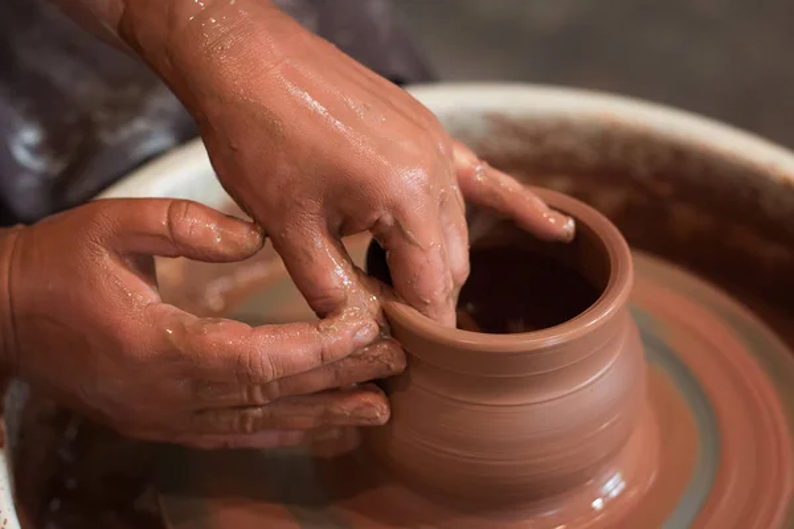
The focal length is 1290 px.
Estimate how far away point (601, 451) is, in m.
0.50
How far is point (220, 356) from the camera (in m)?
0.48
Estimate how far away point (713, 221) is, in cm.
67.5
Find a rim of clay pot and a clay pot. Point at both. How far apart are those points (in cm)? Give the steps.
Rim of clay pot: pixel (551, 333), depth ≈ 46.3 cm
Clay pot: pixel (518, 377), depth ≈ 47.1 cm
Gap in the image plane ≈ 2.0 cm
Depth gap = 47.1 - 46.3 = 0.8 cm
Distance = √(gap in the image plane² + depth gap²) = √(2.0² + 0.8²) = 2.2 cm
